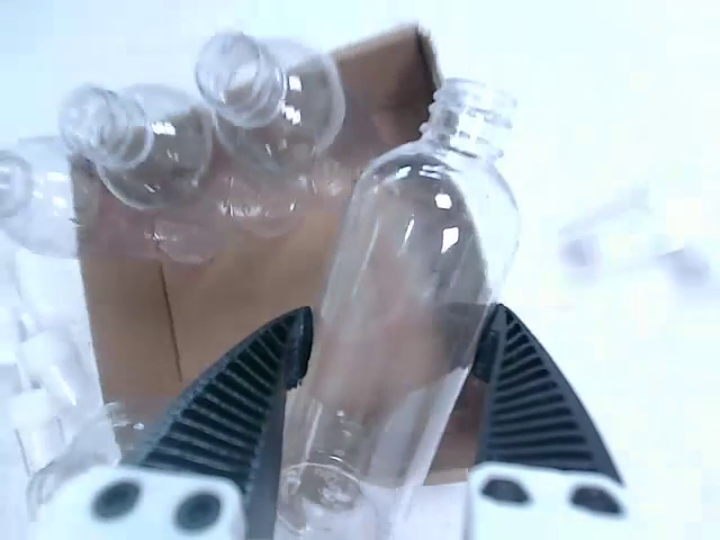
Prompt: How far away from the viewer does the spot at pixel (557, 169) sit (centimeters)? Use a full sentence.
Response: The camera sees the spot at pixel (557, 169) at a depth of 22.2 centimeters.

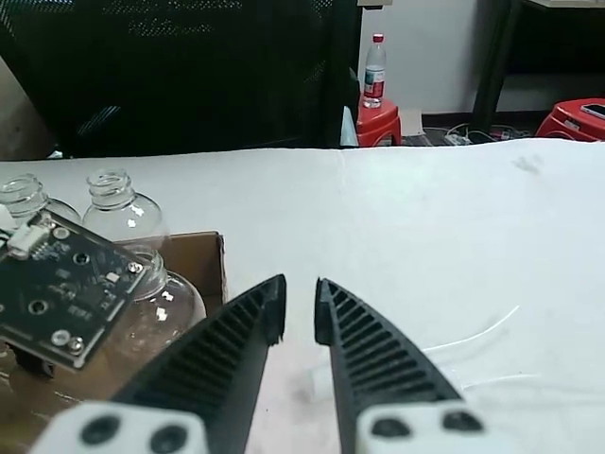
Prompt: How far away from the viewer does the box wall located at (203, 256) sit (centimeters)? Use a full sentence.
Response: The camera sees the box wall located at (203, 256) at a depth of 26.6 centimeters.

